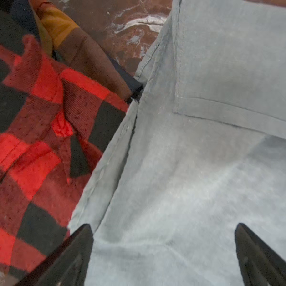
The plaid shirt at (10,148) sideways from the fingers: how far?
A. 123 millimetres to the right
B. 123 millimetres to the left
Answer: B
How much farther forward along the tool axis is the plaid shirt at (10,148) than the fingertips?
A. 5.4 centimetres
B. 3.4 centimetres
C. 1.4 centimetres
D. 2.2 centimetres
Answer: A
